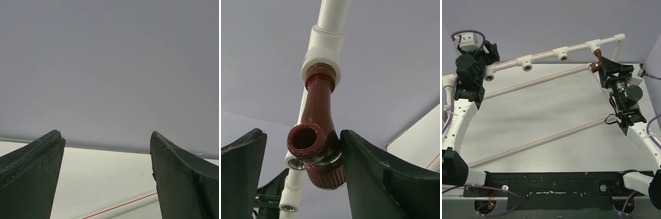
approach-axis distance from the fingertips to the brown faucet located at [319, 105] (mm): 8
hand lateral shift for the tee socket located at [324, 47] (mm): right by 20
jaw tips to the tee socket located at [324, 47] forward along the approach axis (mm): 81
